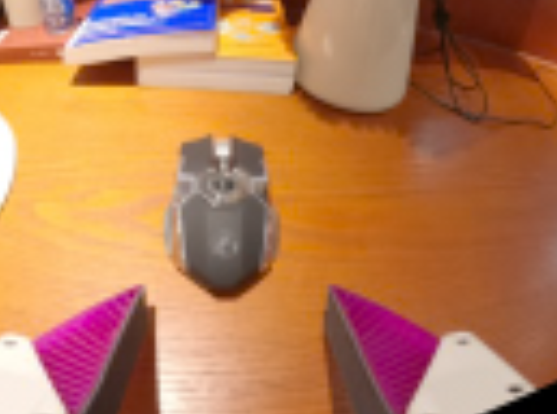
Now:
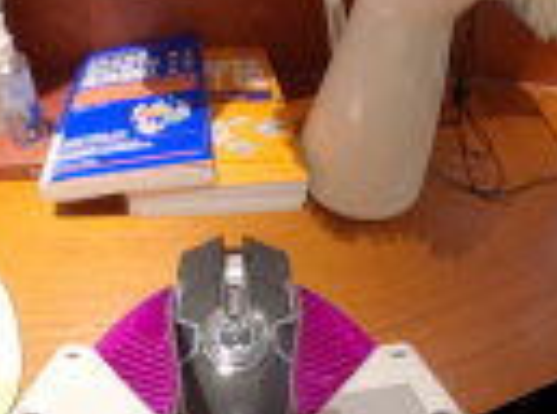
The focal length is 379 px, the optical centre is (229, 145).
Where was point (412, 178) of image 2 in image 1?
[391, 73]
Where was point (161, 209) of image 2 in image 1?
[167, 78]
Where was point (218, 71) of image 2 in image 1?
out of view
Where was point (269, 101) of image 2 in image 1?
[272, 13]
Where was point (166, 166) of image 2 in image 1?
[173, 32]
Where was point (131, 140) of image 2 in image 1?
[148, 19]
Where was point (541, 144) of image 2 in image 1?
[534, 99]
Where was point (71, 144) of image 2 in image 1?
[97, 24]
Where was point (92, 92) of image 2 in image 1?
out of view
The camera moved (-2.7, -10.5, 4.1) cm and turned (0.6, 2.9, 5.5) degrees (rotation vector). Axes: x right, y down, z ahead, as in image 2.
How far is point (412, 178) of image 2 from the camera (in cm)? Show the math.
Match in image 1: (391, 73)
Lens distortion: too large to triangulate
Depth ≈ 29.3 cm
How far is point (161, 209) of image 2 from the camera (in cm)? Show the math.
Match in image 1: (167, 78)
Lens distortion: small
Without the rotation = (167, 78) rotated by (-0.6, -2.9, -5.5) degrees = (141, 89)
Shift in y = 89 - 209 = -120 px
Pixels from centre = 89 - 145 = -56 px
Depth = (focal length · move down - pixels from centre · move ahead) / shift = (379 · (-10.5) - (-56) · 4.1) / (-120) = (-3979.5 - (-229.6)) / (-120) = -3749.9 / (-120) = 31.2 cm
